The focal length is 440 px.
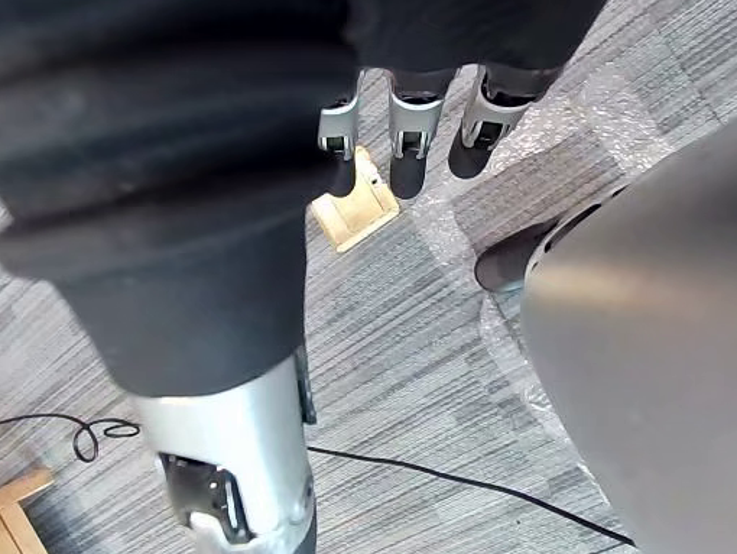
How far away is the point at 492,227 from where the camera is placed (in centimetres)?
59.8

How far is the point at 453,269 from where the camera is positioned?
0.620 m

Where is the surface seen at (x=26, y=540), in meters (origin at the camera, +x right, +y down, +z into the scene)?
(-0.618, 0.477, 0.723)

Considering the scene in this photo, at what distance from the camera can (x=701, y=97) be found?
1.713ft

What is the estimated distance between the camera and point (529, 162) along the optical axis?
0.576 metres

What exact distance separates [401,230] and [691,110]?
1.169 feet

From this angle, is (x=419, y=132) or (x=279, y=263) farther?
(x=419, y=132)

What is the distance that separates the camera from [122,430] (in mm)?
816

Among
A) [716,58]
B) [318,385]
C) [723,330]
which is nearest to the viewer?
[723,330]

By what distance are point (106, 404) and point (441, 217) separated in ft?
2.421

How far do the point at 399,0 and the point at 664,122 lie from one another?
1.952 ft

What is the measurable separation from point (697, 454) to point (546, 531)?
2.041 feet

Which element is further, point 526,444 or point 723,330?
point 526,444

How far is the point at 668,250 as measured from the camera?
10.9 cm

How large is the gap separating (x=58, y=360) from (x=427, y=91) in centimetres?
100.7

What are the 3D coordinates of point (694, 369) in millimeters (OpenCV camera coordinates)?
(73, 21, 102)

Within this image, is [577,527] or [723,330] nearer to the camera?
[723,330]

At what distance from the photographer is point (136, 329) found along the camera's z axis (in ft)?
0.178

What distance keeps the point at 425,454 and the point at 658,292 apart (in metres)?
0.601

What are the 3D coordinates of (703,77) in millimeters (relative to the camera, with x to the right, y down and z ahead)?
(373, -223, 520)

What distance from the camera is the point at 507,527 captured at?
62.7cm

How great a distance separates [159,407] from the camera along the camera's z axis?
6.0 cm

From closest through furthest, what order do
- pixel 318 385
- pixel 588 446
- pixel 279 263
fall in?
pixel 279 263 → pixel 588 446 → pixel 318 385
